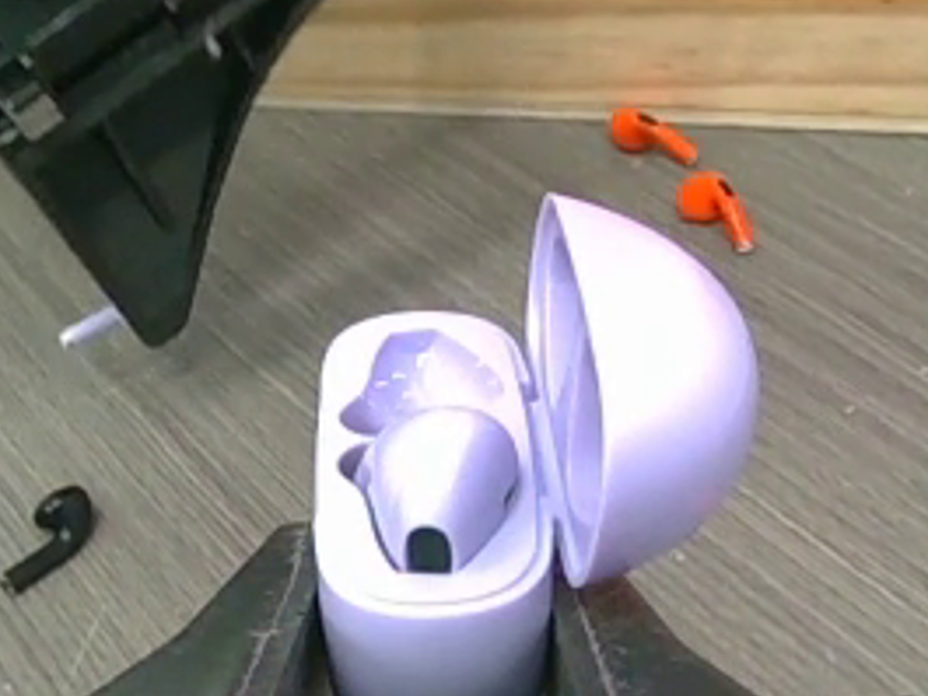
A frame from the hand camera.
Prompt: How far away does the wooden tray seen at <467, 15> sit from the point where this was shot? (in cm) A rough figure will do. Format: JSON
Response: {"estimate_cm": 46}

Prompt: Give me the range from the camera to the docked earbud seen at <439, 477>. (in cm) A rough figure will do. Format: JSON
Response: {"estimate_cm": 11}

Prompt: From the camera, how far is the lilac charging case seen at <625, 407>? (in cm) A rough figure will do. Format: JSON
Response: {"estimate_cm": 11}

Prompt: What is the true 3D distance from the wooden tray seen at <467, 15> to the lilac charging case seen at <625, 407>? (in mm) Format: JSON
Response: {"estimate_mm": 377}

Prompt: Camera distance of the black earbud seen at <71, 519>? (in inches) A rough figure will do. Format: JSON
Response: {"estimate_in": 14}

